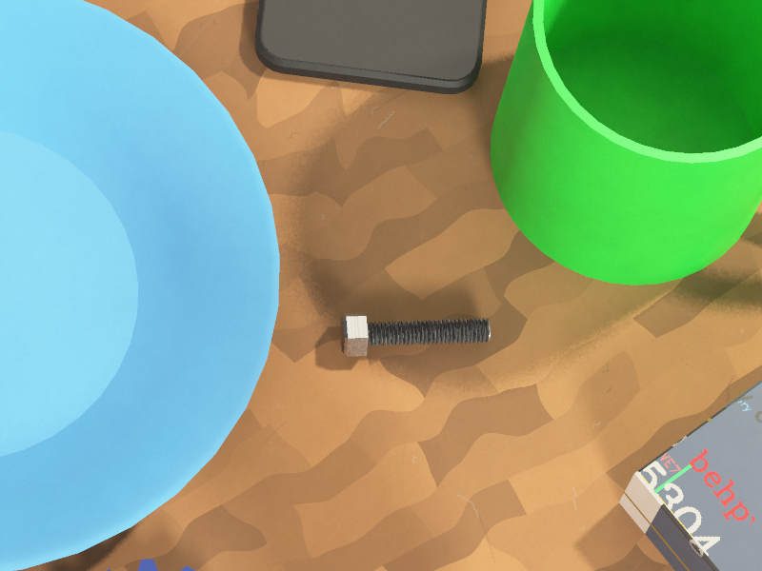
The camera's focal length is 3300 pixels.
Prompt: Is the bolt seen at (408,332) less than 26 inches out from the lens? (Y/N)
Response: N

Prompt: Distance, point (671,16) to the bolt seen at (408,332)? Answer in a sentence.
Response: A string stretched from point (671,16) to the bolt seen at (408,332) would measure 5.4 inches.

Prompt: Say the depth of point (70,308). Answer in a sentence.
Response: Point (70,308) appears at a camera distance of 39.9 inches.

